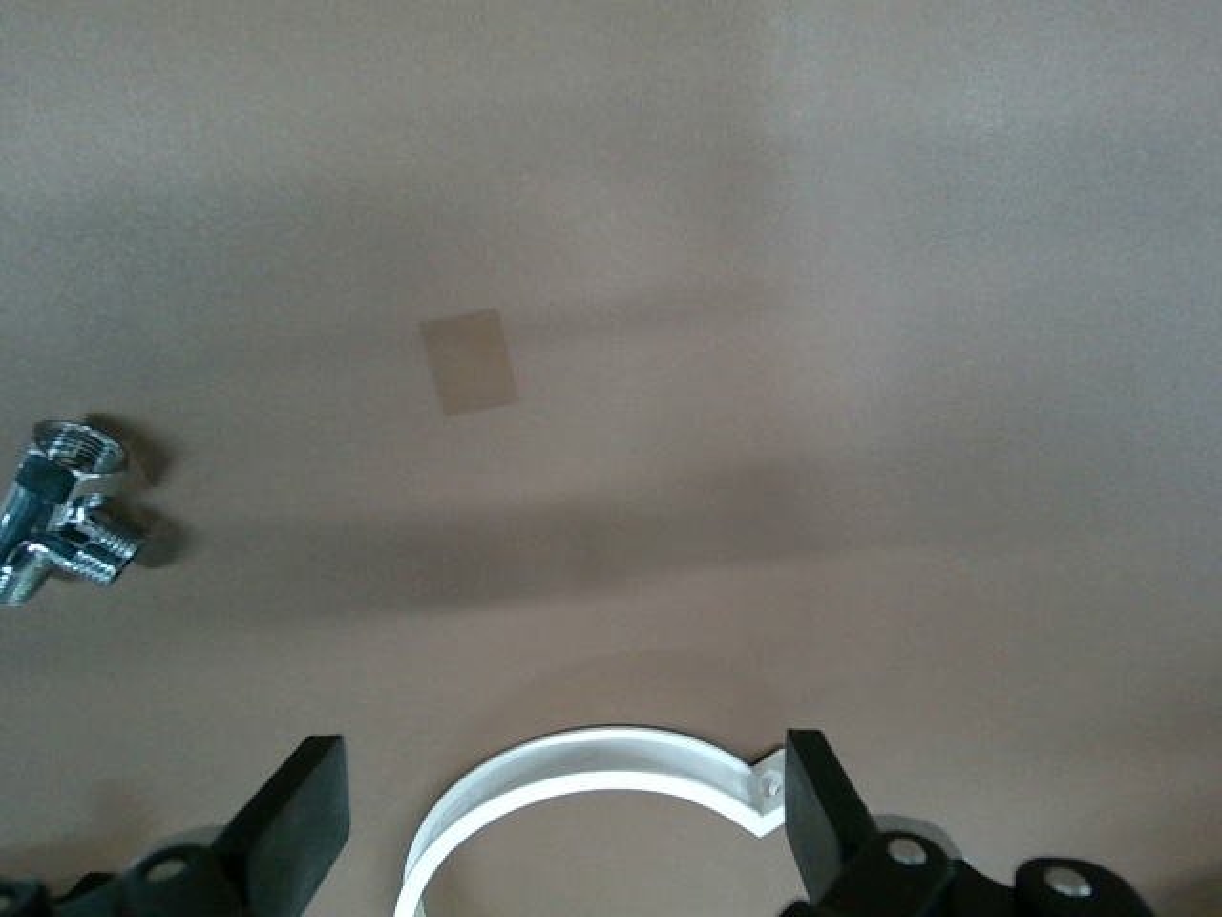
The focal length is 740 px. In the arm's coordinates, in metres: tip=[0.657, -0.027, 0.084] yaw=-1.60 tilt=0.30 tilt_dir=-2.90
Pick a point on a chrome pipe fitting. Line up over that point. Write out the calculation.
Chrome pipe fitting: pixel (62, 524)
Where the gripper would land: (561, 545)
Offset right in the picture ≈ -0.147 m
Offset up in the picture ≈ 0.027 m
Picture right, in the arm's axes = (cos(yaw), sin(yaw)) = (cos(-1.60), sin(-1.60)) = (-0.029, -1.000)
Picture up, in the arm's axes = (-sin(yaw), cos(yaw)) = (1.000, -0.029)
Move = offset right * picture right + offset up * picture up = -0.147 * (-0.029, -1.000) + 0.027 * (1.000, -0.029) = (0.031, 0.146) m
Goal = tip + move = (0.657, -0.027) + (0.031, 0.146) = (0.688, 0.119) m
Length of the move = sqrt(0.031^2 + 0.146^2) = 0.149 m
Already lined up (within 0.02 m)? 0.149 >= 0.02, so no
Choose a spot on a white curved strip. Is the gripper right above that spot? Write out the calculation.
White curved strip: pixel (592, 759)
Where the gripper would land: (561, 545)
Offset right in the picture ≈ 0.007 m
Offset up in the picture ≈ -0.080 m
Picture right, in the arm's axes = (cos(yaw), sin(yaw)) = (cos(-1.60), sin(-1.60)) = (-0.029, -1.000)
Picture up, in the arm's axes = (-sin(yaw), cos(yaw)) = (1.000, -0.029)
Move = offset right * picture right + offset up * picture up = 0.007 * (-0.029, -1.000) + (-0.080) * (1.000, -0.029) = (-0.080, -0.005) m
Goal = tip + move = (0.657, -0.027) + (-0.080, -0.005) = (0.577, -0.032) m
Length of the move = sqrt((-0.080)^2 + (-0.005)^2) = 0.080 m
Lined up (within 0.02 m)? 0.080 >= 0.02, so no
